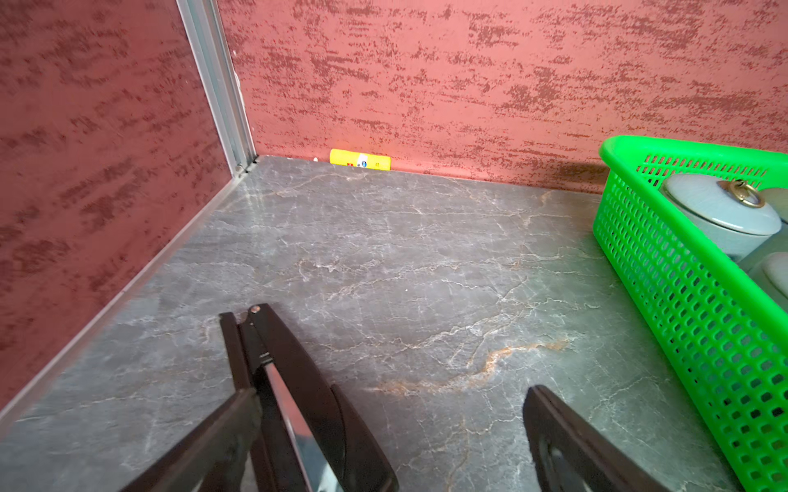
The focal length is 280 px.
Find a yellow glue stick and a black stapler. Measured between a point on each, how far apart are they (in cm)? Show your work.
Yellow glue stick: pixel (343, 158), depth ≈ 44.1 cm
Black stapler: pixel (288, 419), depth ≈ 15.9 cm
Offset across the image ≈ 22.4 cm
Depth offset = 44.1 - 15.9 = 28.2 cm
Total distance = √(offset across the image² + depth offset²) = √(22.4² + 28.2²) = 36.0 cm
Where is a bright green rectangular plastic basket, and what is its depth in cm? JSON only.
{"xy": [718, 325], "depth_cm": 18.0}
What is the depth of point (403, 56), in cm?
36.5
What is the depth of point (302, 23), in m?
0.356
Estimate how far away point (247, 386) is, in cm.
16.1
